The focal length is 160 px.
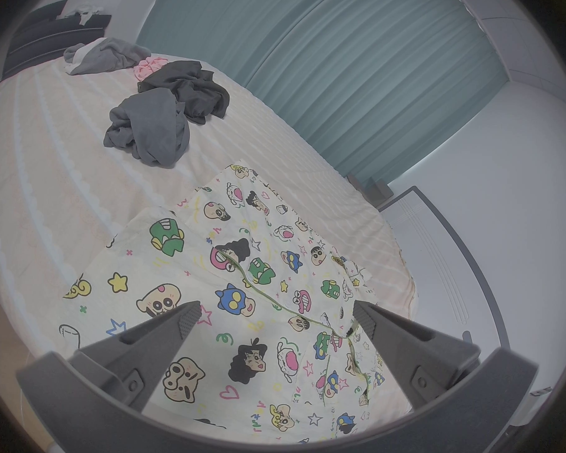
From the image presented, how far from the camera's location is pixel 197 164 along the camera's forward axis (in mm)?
282

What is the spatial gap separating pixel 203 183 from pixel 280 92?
142.2cm

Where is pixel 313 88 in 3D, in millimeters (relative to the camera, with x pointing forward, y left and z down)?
(1108, -267, -1168)

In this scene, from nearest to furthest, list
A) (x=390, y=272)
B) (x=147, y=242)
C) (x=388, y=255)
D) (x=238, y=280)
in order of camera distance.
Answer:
1. (x=147, y=242)
2. (x=238, y=280)
3. (x=390, y=272)
4. (x=388, y=255)

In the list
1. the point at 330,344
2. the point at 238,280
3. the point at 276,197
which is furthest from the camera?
the point at 276,197

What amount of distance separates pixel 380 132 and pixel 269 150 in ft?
4.319

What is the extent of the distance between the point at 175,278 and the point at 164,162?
191 mm

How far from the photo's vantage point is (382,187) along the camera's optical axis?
1.441 meters

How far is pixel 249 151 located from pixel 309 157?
541mm

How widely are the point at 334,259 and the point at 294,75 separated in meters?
1.498

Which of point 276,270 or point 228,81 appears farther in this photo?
point 228,81

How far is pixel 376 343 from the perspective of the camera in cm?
6.4

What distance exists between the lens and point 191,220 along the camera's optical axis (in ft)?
0.703

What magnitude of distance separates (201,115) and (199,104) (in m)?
0.033

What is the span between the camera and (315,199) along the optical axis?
579 millimetres

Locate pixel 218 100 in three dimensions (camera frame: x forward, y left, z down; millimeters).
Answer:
(402, 198, -395)

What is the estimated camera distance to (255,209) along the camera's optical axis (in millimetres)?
322

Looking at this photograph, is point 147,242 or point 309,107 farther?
point 309,107

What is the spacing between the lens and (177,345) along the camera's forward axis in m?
0.061

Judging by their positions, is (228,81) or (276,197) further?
(228,81)

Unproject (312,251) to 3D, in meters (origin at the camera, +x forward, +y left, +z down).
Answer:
(0.381, -0.070, 0.059)

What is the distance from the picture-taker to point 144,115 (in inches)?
6.71

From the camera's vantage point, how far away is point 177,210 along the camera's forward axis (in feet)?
0.688
